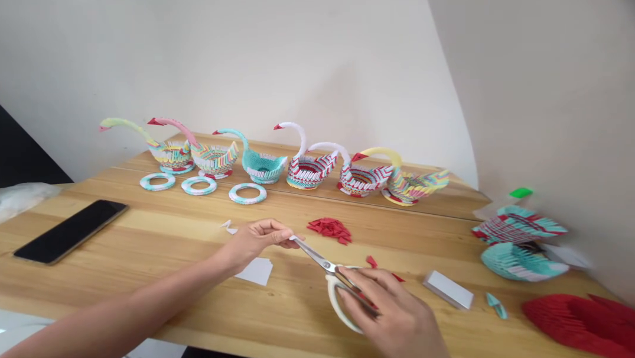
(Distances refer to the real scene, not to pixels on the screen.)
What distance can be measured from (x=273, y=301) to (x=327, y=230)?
0.655ft

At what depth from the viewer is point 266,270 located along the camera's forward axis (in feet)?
0.990

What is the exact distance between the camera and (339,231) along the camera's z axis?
437 millimetres

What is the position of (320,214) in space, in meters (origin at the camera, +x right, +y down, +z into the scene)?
(0.006, 0.120, 0.489)

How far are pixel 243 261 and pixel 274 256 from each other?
0.349 ft

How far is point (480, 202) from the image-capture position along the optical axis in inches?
30.21

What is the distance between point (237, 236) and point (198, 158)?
34.0 centimetres

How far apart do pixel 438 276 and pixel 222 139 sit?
658 millimetres

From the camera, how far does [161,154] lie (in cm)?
41.4

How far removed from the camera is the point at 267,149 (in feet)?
2.696

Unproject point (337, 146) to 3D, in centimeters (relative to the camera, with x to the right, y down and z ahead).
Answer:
(4.6, -11.1, 50.3)

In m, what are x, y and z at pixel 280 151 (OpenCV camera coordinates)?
(-0.169, -0.169, 0.843)

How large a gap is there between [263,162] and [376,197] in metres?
0.398

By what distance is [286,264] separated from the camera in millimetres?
330

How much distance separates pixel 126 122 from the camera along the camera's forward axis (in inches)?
14.77

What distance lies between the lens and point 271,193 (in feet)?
1.736

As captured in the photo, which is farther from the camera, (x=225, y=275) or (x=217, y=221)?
(x=217, y=221)

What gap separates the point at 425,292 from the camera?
1.264ft

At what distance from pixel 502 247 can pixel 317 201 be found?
39.0 cm
